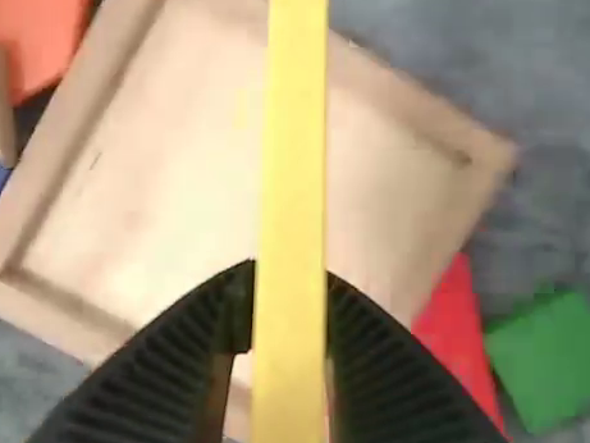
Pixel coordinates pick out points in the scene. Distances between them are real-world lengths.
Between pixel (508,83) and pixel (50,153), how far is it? 142 mm.
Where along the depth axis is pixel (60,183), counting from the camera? 180 mm.
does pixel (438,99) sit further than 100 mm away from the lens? Yep.
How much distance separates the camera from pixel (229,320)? 112 mm.
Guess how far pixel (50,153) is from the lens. 176 mm.
